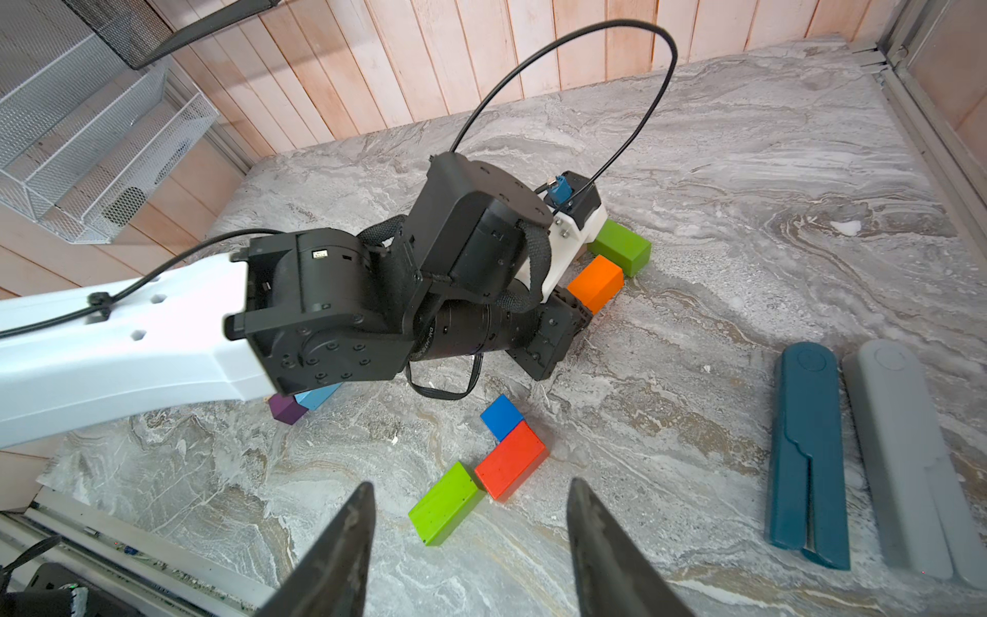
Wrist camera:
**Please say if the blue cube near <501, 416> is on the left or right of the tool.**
Right, as far as I can tell.

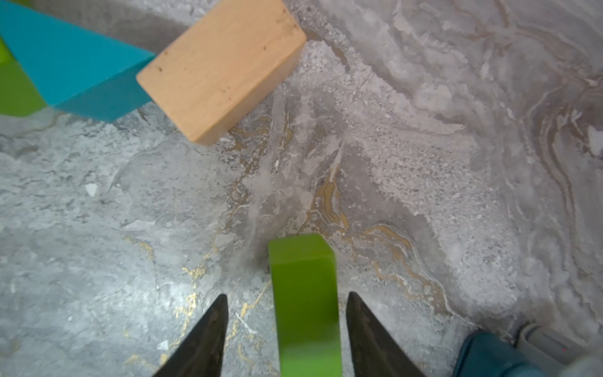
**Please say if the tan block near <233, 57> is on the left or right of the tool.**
Left, as far as I can tell.

